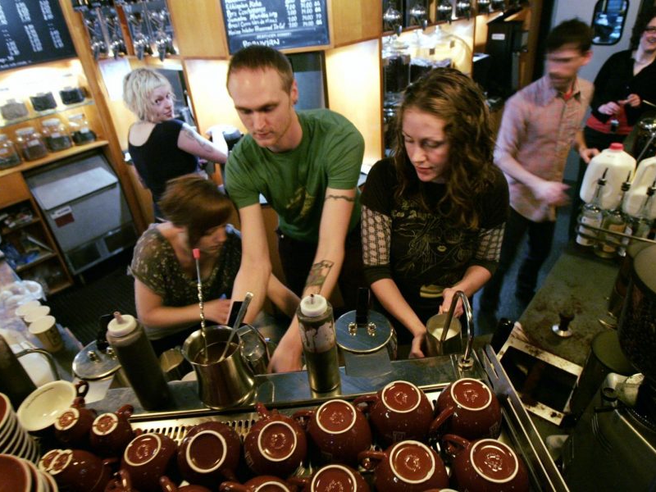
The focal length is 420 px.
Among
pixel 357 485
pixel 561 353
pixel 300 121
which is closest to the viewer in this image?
pixel 357 485

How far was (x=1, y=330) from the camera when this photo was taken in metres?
1.49

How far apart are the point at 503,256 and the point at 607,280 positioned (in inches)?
35.1

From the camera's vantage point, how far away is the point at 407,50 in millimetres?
3488

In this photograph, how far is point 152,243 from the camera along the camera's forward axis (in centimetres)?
165

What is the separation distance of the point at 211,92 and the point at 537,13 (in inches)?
161

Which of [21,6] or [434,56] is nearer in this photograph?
[21,6]

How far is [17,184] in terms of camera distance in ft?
10.7

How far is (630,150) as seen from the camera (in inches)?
108

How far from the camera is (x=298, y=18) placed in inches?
95.9

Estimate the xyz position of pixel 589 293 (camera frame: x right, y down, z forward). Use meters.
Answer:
(1.01, 0.19, 1.66)

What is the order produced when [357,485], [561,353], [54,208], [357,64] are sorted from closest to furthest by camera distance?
[357,485] < [561,353] < [357,64] < [54,208]

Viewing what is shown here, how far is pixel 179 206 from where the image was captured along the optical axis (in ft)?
5.19

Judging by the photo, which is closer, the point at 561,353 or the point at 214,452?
the point at 214,452

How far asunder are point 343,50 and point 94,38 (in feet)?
7.06

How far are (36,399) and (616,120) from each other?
370 centimetres

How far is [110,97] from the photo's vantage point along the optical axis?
377 cm

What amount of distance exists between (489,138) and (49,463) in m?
1.42

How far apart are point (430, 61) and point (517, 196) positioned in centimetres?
182

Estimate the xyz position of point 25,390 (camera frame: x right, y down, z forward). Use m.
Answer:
(-0.67, 0.32, 0.93)

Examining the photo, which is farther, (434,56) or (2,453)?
(434,56)

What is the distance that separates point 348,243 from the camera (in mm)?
2082

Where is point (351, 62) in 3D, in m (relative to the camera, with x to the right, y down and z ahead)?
(0.16, -1.25, 2.89)
